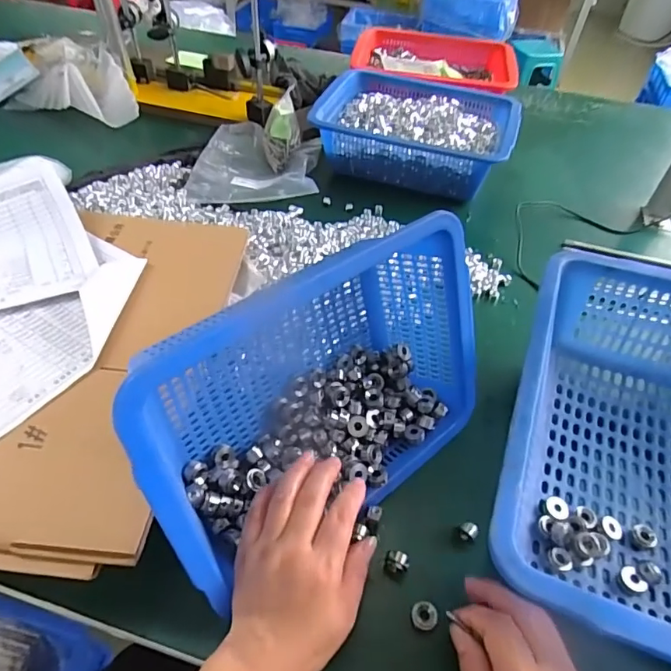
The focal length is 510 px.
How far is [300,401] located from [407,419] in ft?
0.353

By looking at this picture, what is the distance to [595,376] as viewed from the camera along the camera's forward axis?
1.817 ft

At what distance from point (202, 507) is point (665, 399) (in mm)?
481

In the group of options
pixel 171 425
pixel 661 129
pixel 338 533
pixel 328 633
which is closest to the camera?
pixel 328 633

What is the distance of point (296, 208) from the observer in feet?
2.488

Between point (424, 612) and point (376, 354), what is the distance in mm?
237

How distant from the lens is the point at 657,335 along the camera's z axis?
53.7cm

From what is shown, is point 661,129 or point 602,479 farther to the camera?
point 661,129

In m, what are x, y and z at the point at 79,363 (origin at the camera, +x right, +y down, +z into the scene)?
(-0.236, 0.026, 0.467)

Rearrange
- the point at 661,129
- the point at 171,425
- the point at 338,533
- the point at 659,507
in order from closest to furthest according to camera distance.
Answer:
the point at 338,533, the point at 171,425, the point at 659,507, the point at 661,129

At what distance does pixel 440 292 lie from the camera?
1.513 feet

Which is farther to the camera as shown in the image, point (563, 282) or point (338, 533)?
point (563, 282)

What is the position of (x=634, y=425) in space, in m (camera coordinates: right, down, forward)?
(0.310, 0.093, 0.526)

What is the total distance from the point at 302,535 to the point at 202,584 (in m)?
0.076

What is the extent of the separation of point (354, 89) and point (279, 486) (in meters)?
0.756

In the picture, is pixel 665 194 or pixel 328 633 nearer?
pixel 328 633

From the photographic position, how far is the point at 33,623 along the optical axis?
682 millimetres

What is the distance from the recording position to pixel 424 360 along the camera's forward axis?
0.516 meters

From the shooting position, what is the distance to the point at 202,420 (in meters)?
0.431

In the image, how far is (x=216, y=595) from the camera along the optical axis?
0.363 m

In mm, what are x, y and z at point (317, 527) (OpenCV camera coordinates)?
(-13, 140, 370)

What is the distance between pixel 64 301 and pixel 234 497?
0.909 feet

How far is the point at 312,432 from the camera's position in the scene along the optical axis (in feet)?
1.527
